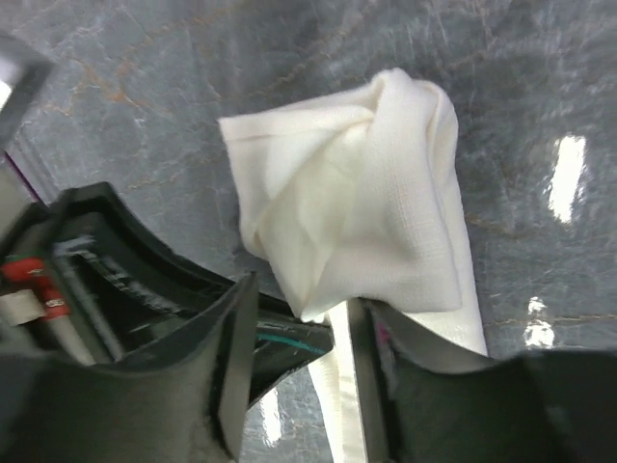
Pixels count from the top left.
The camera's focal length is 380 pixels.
Q: Checking: how far is the spot at (138, 191) from my camera right now?
A: about 227 mm
Q: Find the distance between the spot at (20, 166) and the camera.
A: about 276 mm
Q: What's the spatial distance between the spot at (174, 341) and the spot at (497, 231)?
A: about 121 mm
